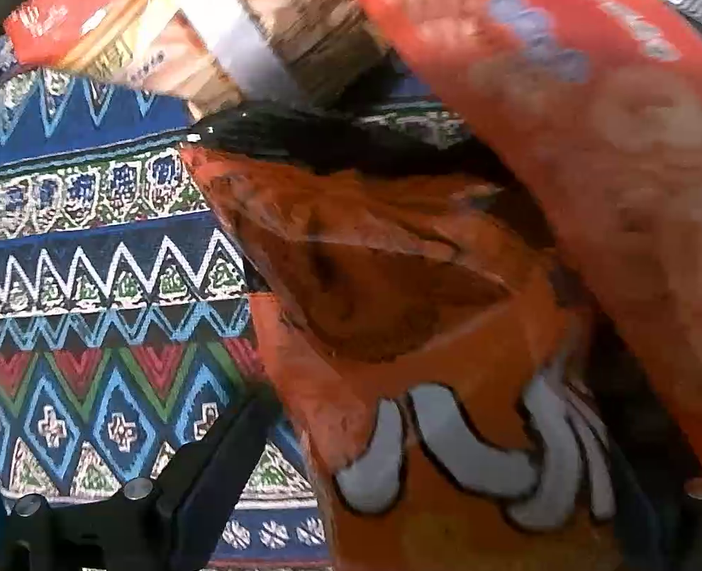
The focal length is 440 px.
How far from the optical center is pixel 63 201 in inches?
5.46

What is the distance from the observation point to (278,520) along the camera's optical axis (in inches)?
5.28

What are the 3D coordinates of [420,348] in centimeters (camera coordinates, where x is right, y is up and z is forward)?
(1.2, -1.1, 7.5)

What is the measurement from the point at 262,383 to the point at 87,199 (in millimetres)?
94

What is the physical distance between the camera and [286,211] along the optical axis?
74 millimetres

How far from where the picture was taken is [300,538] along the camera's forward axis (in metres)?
0.13

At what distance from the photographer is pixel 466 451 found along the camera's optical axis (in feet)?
0.23

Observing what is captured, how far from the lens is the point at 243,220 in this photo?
0.250 feet

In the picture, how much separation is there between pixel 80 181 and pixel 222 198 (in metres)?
0.10

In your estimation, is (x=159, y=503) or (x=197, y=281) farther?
(x=197, y=281)

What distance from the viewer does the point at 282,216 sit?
0.07m

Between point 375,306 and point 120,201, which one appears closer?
point 375,306

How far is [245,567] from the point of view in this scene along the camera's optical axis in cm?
13.2

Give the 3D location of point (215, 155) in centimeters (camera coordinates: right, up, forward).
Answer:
(-2.7, 2.5, 8.0)

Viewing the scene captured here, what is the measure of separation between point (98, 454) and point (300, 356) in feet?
0.36

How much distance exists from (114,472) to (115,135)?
123mm
